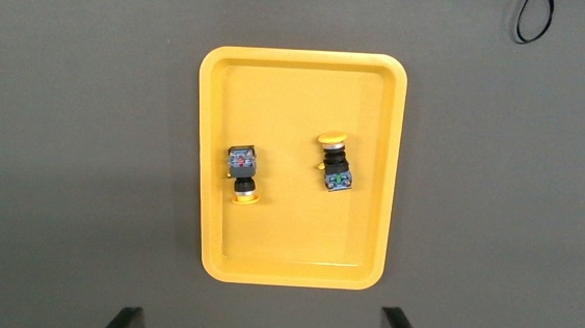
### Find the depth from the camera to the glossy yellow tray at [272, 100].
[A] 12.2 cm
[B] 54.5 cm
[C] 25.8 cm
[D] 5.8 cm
B

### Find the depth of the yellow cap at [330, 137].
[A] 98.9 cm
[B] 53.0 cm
B

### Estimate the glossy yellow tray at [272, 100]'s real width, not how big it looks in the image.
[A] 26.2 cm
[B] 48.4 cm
A

